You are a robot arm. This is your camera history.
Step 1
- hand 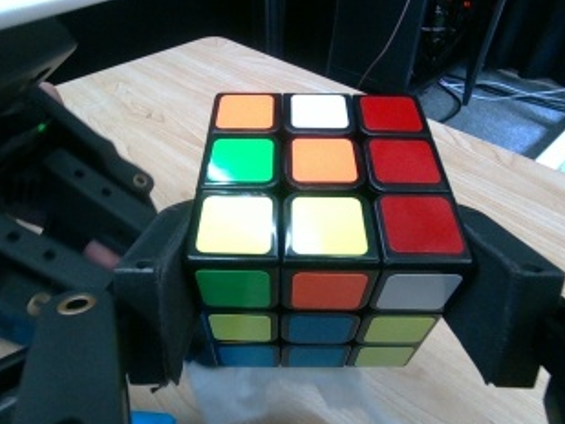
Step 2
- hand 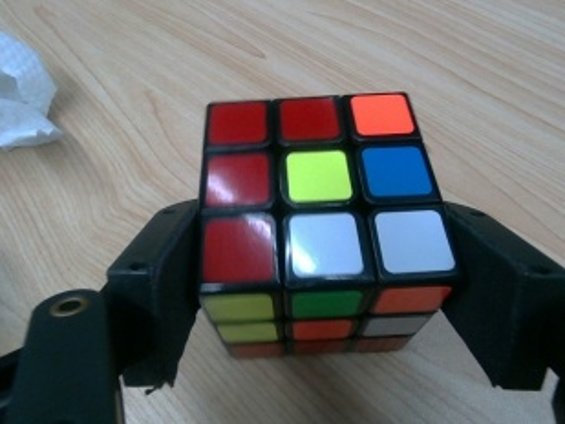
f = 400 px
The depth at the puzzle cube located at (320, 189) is 8.1 centimeters.
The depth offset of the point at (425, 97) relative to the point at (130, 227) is 3.3 centimeters.
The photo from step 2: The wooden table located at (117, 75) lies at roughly 20.3 centimeters from the camera.
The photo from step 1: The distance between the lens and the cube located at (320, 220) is 7.5 centimeters.
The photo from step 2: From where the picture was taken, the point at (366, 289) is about 7.2 centimeters away.
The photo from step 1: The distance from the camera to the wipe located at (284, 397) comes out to 20.2 centimeters.
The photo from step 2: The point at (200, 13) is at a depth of 23.1 centimeters.
